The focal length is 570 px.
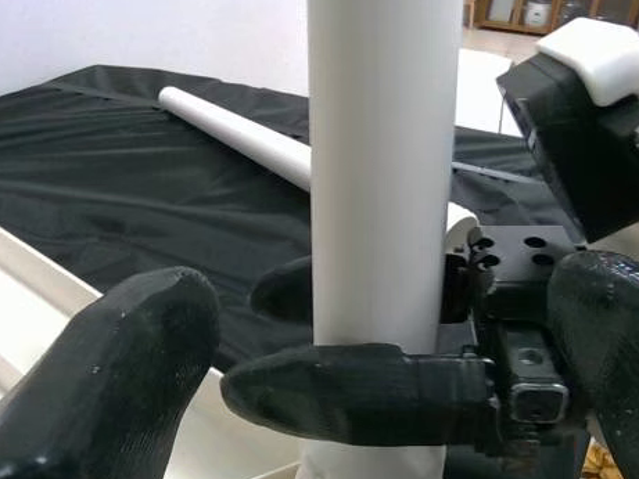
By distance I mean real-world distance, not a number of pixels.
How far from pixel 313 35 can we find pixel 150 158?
17.66 inches

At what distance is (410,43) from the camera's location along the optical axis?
0.122 metres

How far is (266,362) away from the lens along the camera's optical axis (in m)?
0.148

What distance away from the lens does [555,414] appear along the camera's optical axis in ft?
0.424

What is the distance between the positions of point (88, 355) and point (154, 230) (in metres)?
0.382

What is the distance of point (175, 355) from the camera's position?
0.268 ft

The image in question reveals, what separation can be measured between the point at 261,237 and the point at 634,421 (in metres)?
0.360

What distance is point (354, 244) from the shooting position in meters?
0.143

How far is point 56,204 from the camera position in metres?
0.474

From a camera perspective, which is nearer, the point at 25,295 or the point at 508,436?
the point at 508,436

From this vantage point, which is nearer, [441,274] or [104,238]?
[441,274]

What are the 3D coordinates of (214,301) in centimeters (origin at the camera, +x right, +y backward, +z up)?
(-1.8, -9.9, -1.1)

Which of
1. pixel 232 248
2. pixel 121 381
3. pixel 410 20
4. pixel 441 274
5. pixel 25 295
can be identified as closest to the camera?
pixel 121 381

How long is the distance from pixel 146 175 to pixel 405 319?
1.376 feet

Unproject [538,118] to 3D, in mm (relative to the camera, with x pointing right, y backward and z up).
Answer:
(54, -139, 30)

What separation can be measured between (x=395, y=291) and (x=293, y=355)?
0.031 meters

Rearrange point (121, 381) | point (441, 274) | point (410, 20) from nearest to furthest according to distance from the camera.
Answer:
point (121, 381) → point (410, 20) → point (441, 274)

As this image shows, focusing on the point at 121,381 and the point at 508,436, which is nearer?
the point at 121,381

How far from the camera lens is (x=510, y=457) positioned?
141 mm

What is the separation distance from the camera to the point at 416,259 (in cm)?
14.7

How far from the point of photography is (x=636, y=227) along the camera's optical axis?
151 mm

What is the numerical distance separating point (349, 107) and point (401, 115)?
0.012 metres

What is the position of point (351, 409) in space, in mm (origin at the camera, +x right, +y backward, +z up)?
(8, -135, -41)
